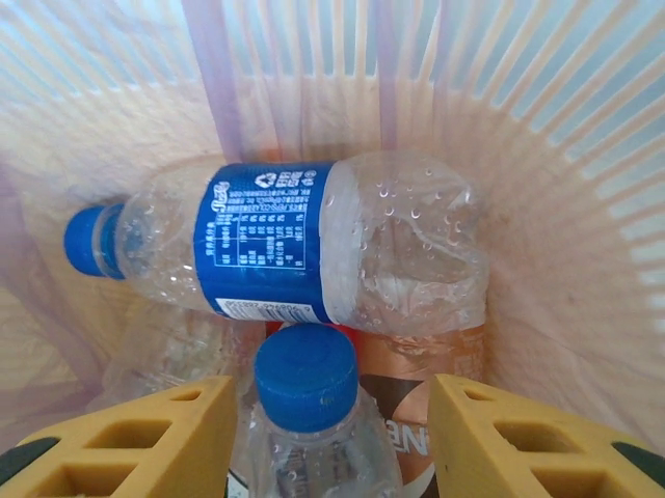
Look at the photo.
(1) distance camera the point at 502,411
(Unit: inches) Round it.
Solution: about 3in
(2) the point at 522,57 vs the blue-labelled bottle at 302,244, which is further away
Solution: the blue-labelled bottle at 302,244
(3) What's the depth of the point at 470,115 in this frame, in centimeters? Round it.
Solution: about 11cm
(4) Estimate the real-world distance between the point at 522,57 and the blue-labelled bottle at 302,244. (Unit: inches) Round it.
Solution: about 3in
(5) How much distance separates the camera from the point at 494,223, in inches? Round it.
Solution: about 6in
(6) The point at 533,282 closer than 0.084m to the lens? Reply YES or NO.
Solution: NO
